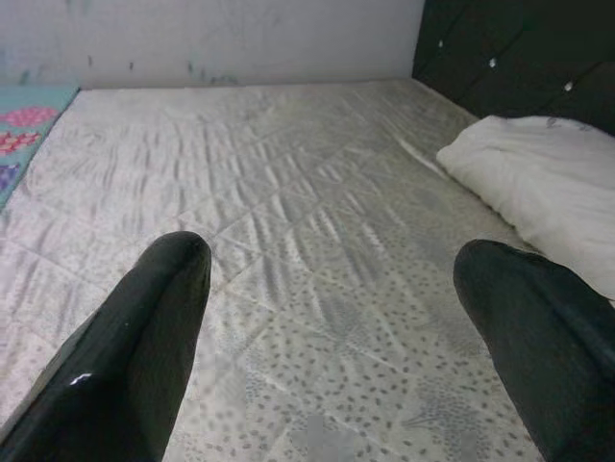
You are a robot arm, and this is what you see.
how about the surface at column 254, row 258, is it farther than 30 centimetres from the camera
yes
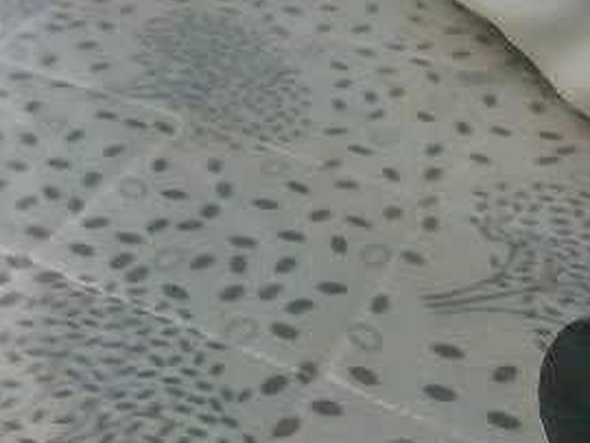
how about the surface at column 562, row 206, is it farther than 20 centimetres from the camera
yes
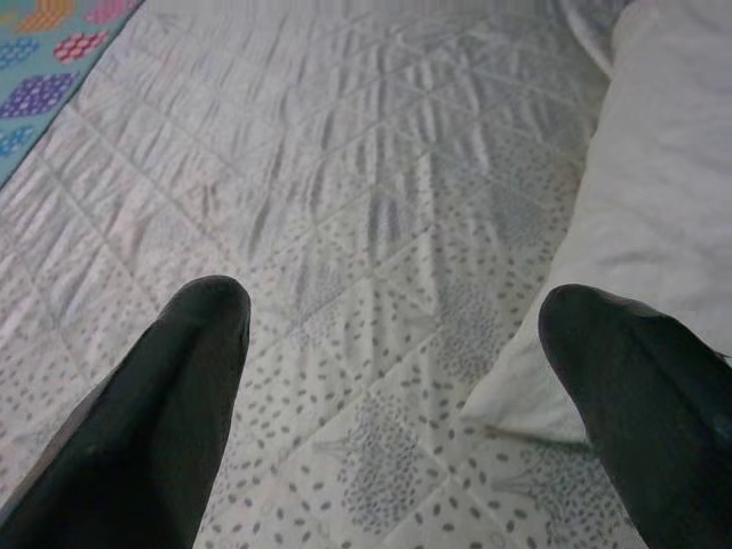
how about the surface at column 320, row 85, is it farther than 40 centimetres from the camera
yes
